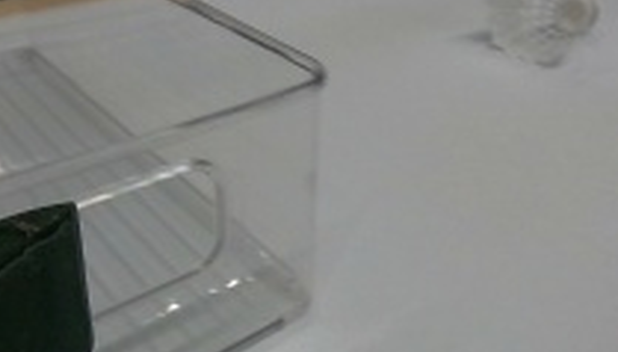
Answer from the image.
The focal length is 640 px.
[request] How far into the scene is the surface at column 415, row 81, counting from the camera? Give it in centimeters. No need to be exact. Tell me briefly.
[reply] The surface at column 415, row 81 sits about 34 centimeters away.
[request] What's farther from the viewpoint: the surface at column 326, row 42 or the surface at column 548, row 178? Tell me briefly.
[reply] The surface at column 326, row 42 lies farther out.
[request] What distance separates the surface at column 190, row 78 from the surface at column 415, row 81? Give it in centimeters. No need to be exact. Tell me briefly.
[reply] The distance is about 16 centimeters.
[request] Does the surface at column 243, row 306 lie farther from the camera than the surface at column 578, row 167? Reply YES or NO.
[reply] NO
[request] What's nearer the camera in this picture, the surface at column 190, row 78 or the surface at column 507, row 128? Tell me briefly.
[reply] The surface at column 190, row 78 is closer to the camera.
